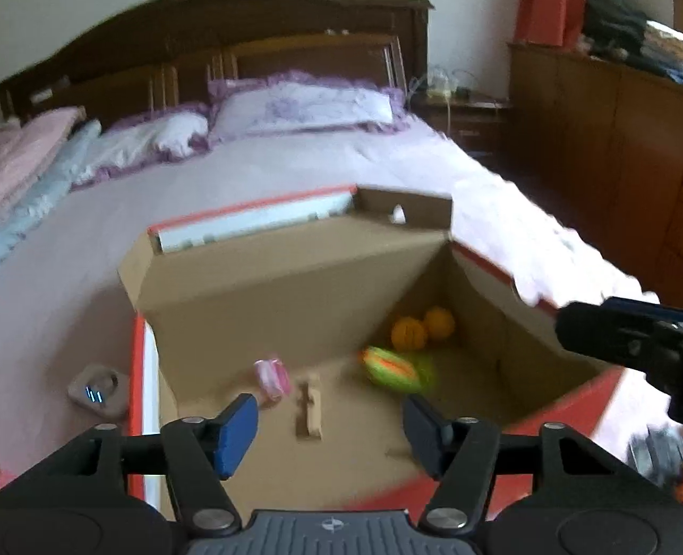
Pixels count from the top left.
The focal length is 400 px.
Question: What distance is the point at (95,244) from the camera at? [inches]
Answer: It's 29.2in away.

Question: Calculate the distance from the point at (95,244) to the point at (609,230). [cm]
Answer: 170.6cm or so.

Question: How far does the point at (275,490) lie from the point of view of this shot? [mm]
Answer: Roughly 296mm from the viewpoint.

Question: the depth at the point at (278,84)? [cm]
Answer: Maybe 148.1cm.

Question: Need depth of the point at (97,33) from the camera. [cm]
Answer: Close to 129.6cm.

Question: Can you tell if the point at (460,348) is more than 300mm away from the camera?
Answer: Yes

